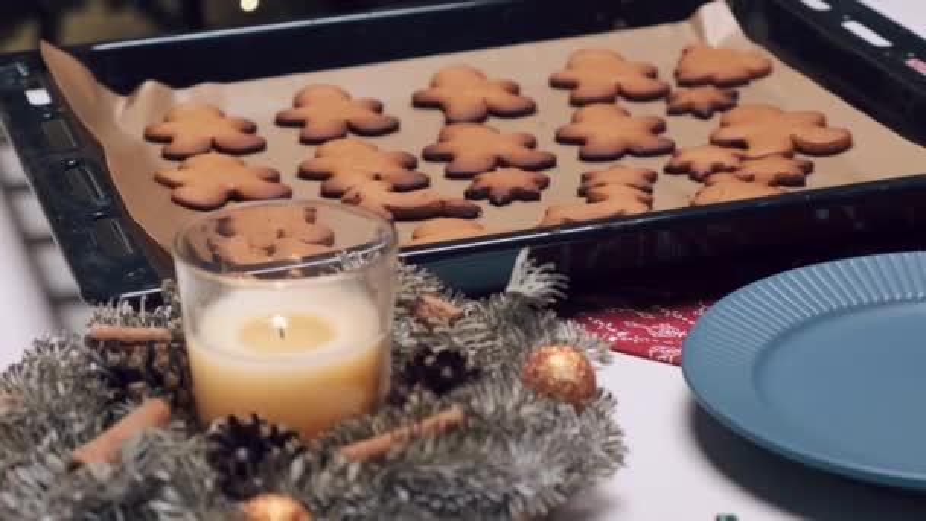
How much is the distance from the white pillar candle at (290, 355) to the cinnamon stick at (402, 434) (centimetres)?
5.2
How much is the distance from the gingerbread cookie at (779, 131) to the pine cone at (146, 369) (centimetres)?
63.4
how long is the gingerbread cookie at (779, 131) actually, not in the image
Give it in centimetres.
8.2
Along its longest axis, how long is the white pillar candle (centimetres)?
7.2
